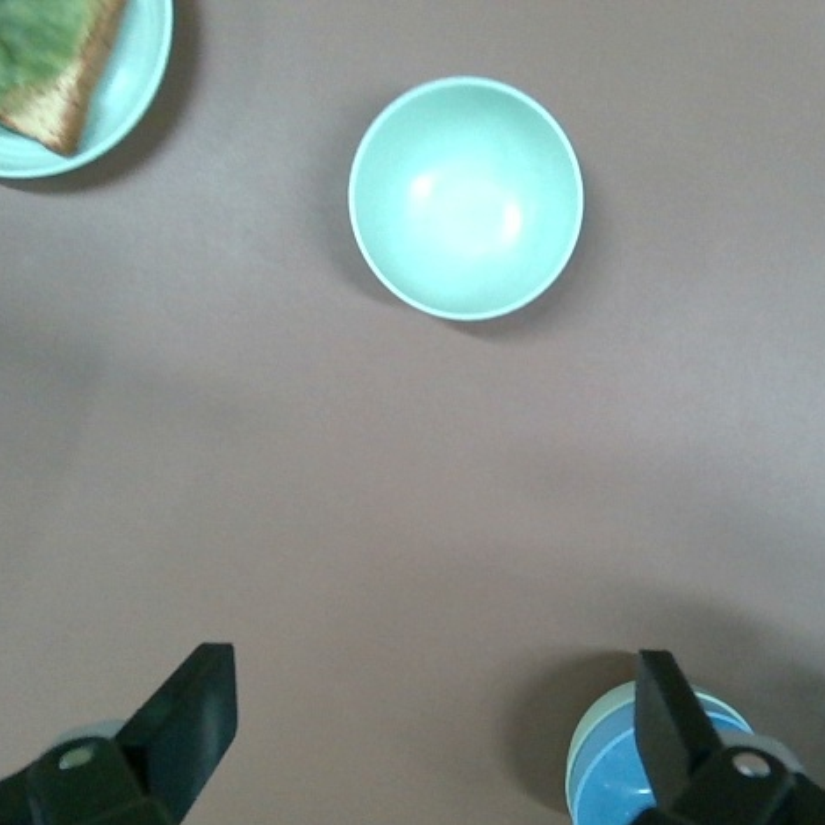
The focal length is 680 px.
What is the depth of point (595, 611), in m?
0.491
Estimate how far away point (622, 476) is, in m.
0.477
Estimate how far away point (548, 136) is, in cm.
39.6
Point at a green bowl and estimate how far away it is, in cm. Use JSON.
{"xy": [464, 179], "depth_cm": 43.5}
